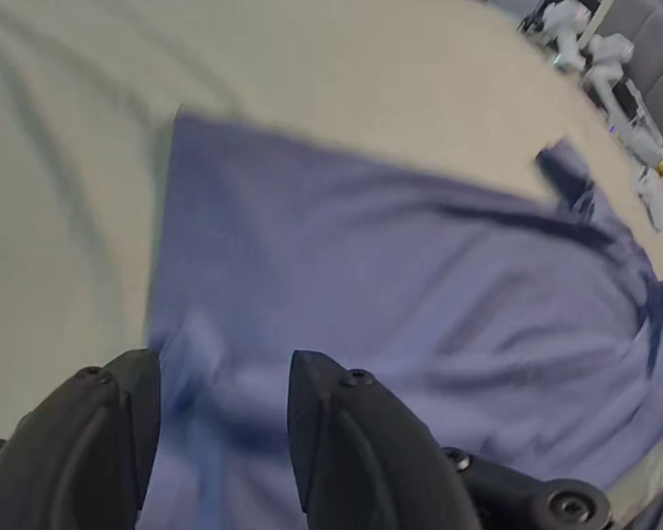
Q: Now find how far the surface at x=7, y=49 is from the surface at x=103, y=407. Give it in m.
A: Approx. 0.363 metres.
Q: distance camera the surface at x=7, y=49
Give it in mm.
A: Approx. 222 millimetres.
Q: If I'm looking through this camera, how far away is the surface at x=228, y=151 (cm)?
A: Approx. 26.6 centimetres.
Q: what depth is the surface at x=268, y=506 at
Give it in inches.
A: Approx. 6.8 inches.
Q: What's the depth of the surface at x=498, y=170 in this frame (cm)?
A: Approx. 41.0 centimetres.
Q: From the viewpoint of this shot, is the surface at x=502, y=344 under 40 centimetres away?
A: Yes.
